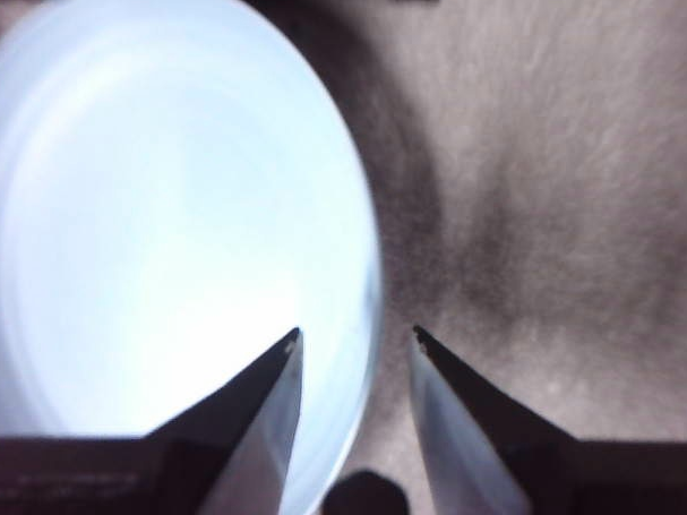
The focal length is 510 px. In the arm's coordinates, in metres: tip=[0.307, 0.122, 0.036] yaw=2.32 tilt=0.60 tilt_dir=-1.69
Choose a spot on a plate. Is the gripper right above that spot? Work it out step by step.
Plate: at (181, 212)
Where the gripper would land: (399, 329)
Gap right in the picture: about -0.085 m
Gap up in the picture: about 0.041 m
Picture right, in the arm's axes = (cos(yaw), sin(yaw)) = (cos(2.32), sin(2.32)) = (-0.681, 0.732)
Picture up, in the arm's axes = (-sin(yaw), cos(yaw)) = (-0.732, -0.681)
Move = gap right * picture right + gap up * picture up = -0.085 * (-0.681, 0.732) + 0.041 * (-0.732, -0.681) = (0.028, -0.090) m
Goal = tip + move = (0.307, 0.122) + (0.028, -0.090) = (0.335, 0.032) m
Length of the move = sqrt(0.028^2 + (-0.090)^2) = 0.094 m
Lined up (within 0.02 m)? 0.094 >= 0.02, so no
